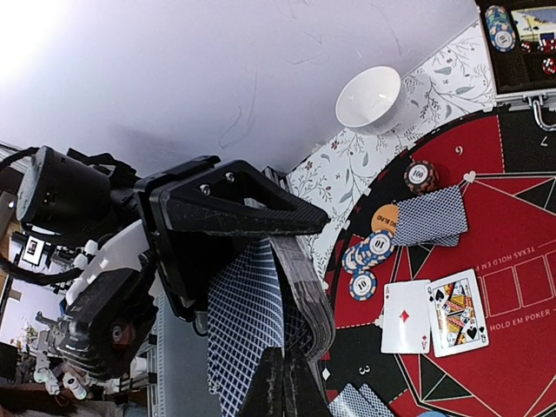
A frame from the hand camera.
The camera sees the point at (225, 144) at a depth of 0.586 metres.
Checking the point at (179, 345) against the point at (498, 178), the one with less depth is the point at (498, 178).
The distance between the lens and the point at (232, 194) is 0.168 metres.
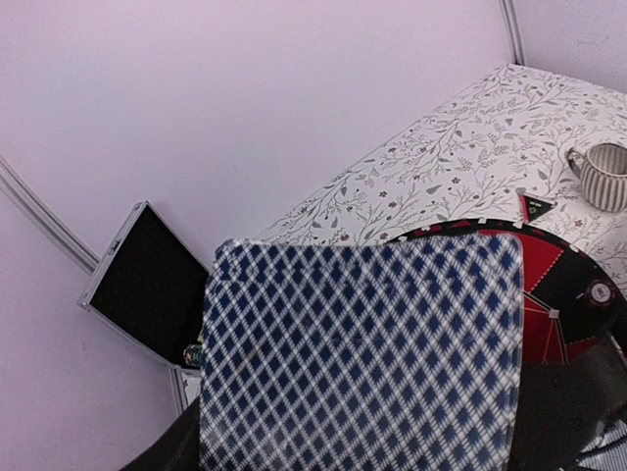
The camera sees the point at (512, 135) at a depth of 0.569 metres.
Checking the point at (251, 379) against the point at (178, 79), the one with less depth is the point at (251, 379).
The distance between the lens and the point at (79, 274) is 0.532 metres.
